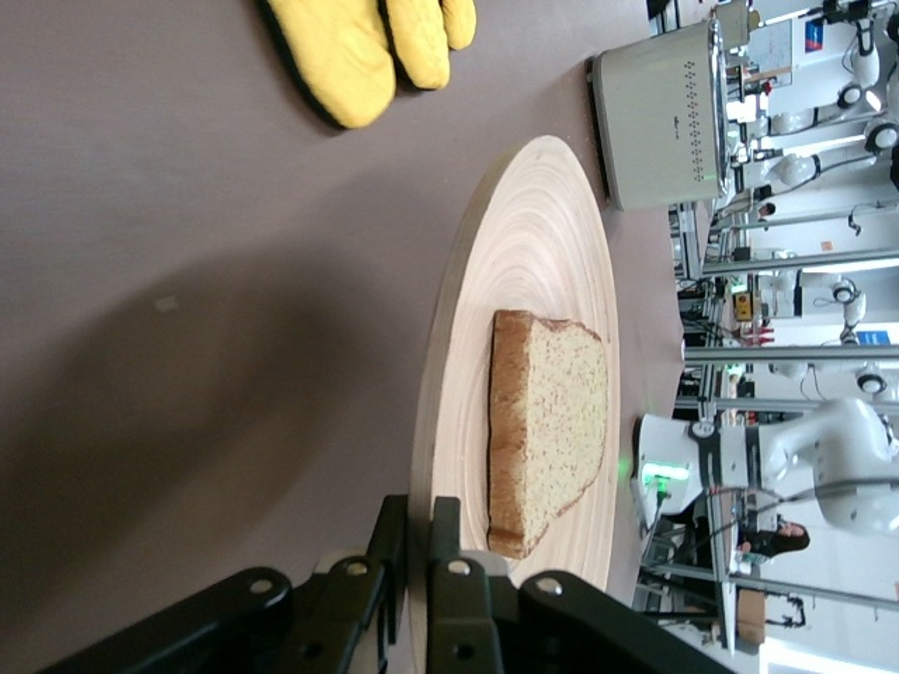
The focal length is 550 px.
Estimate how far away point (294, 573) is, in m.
0.295
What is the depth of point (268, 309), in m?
0.287
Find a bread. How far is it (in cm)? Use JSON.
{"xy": [548, 364], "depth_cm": 24.5}
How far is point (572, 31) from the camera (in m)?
0.780
